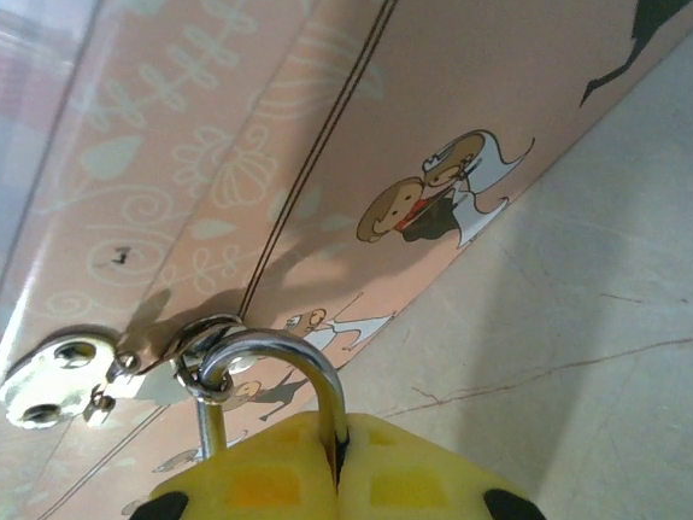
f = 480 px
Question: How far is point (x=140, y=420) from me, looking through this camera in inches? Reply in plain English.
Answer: Depth: 3.6 inches.

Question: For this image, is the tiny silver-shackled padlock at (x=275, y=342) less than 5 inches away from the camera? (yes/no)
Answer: yes

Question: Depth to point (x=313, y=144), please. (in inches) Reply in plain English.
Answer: Looks like 2.5 inches.

